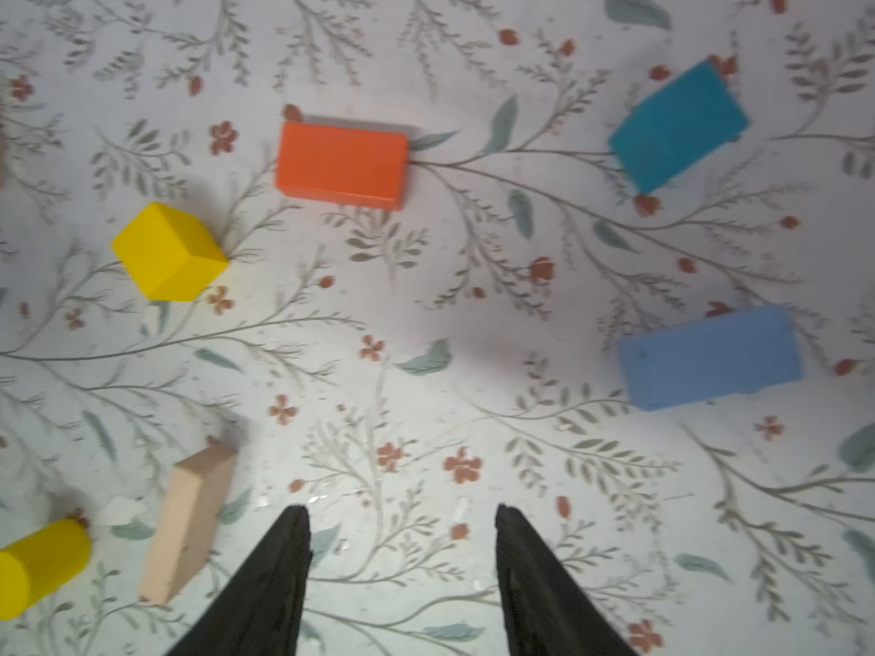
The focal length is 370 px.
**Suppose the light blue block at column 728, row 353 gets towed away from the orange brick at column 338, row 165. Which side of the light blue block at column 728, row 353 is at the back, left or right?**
Left

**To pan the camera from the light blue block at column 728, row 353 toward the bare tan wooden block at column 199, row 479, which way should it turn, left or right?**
Left

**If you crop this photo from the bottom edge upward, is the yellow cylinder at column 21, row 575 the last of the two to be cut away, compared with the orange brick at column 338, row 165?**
No

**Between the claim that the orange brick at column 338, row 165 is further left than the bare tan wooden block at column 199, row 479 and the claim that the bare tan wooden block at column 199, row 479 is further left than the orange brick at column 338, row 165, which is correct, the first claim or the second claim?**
The second claim

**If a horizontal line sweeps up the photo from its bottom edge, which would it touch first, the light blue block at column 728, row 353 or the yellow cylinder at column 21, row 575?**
The yellow cylinder

